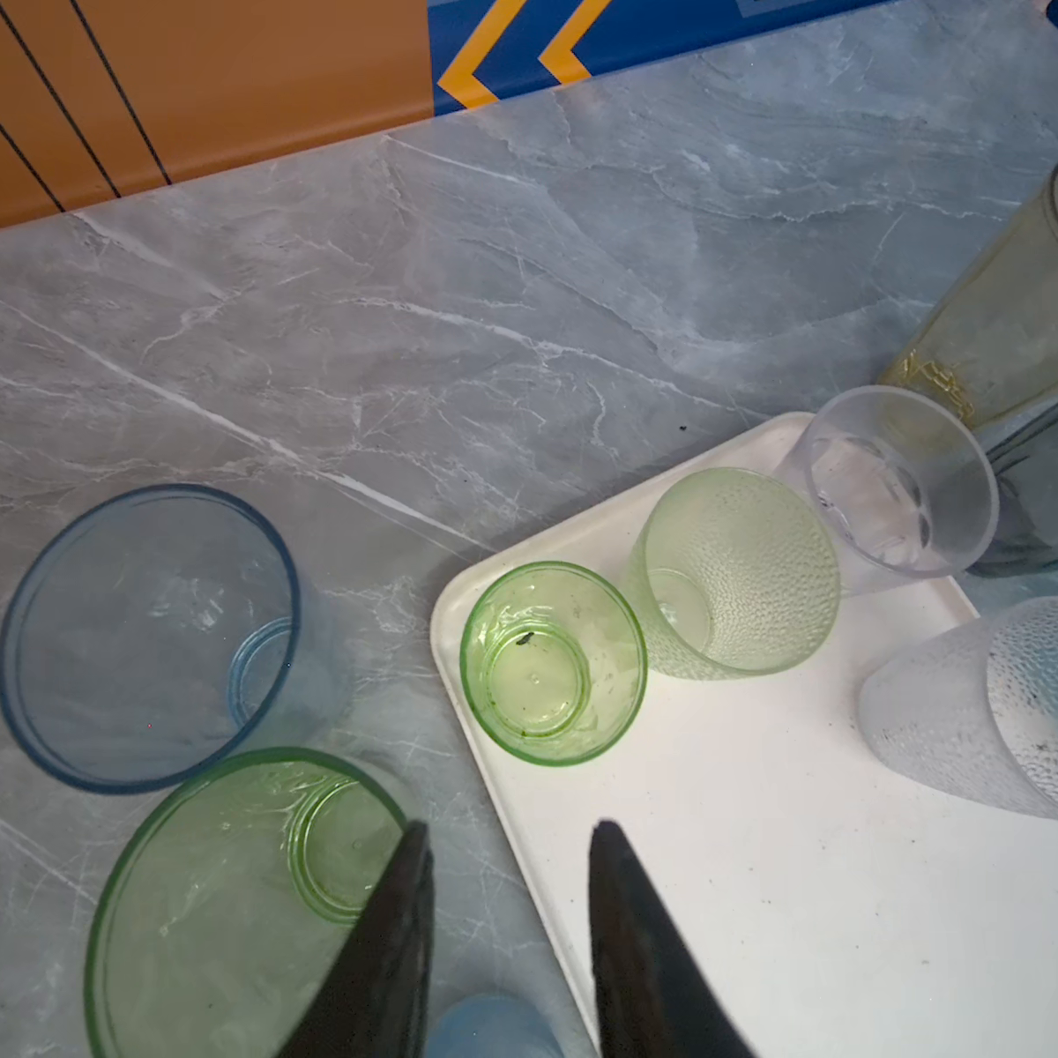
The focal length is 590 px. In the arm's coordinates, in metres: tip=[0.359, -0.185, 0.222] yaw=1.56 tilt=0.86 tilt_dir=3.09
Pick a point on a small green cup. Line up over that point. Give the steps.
Small green cup: pixel (555, 644)
Where the gripper would land: (482, 810)
Offset right in the image ≈ 0.036 m
Offset up in the image ≈ 0.073 m
Image right, in the arm's axes = (cos(yaw), sin(yaw)) = (cos(1.56), sin(1.56)) = (0.011, 1.000)
Image up, in the arm's axes = (-sin(yaw), cos(yaw)) = (-1.000, 0.011)
Move = offset right × image right + offset up × image up = 0.036 × (0.011, 1.000) + 0.073 × (-1.000, 0.011) = (-0.073, 0.037) m
New position = tip + move = (0.359, -0.185) + (-0.073, 0.037) = (0.286, -0.148) m
Length of the move = √((-0.073)² + 0.037²) = 0.082 m
Already lined up (within 0.02 m)? 0.082 ≥ 0.02, so no
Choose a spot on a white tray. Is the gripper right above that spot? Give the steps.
White tray: pixel (896, 920)
Where the gripper would land: (482, 810)
Offset right in the image ≈ 0.195 m
Offset up in the image ≈ -0.045 m
Image right, in the arm's axes = (cos(yaw), sin(yaw)) = (cos(1.56), sin(1.56)) = (0.011, 1.000)
Image up, in the arm's axes = (-sin(yaw), cos(yaw)) = (-1.000, 0.011)
Move = offset right × image right + offset up × image up = 0.195 × (0.011, 1.000) + (-0.045) × (-1.000, 0.011) = (0.047, 0.195) m
New position = tip + move = (0.359, -0.185) + (0.047, 0.195) = (0.406, 0.010) m
Length of the move = √(0.047² + 0.195²) = 0.201 m
Lined up (within 0.02 m)? 0.201 ≥ 0.02, so no
